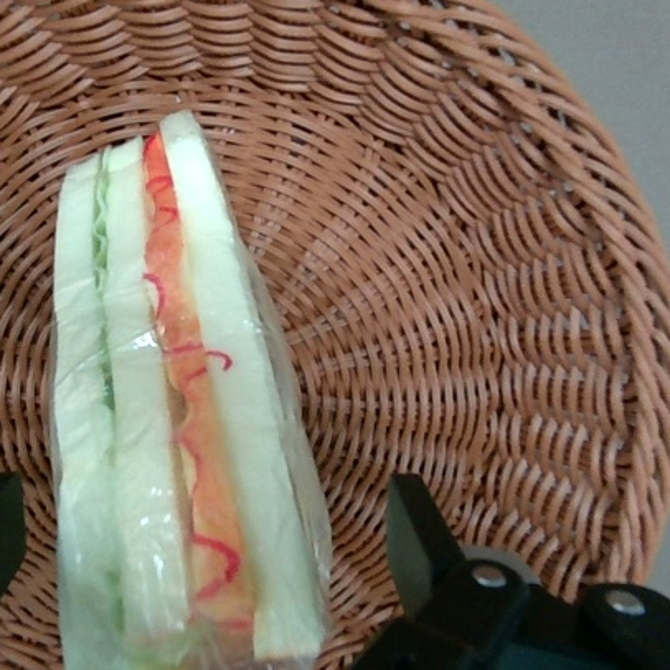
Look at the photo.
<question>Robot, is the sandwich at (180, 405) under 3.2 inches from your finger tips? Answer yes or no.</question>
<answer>Yes</answer>
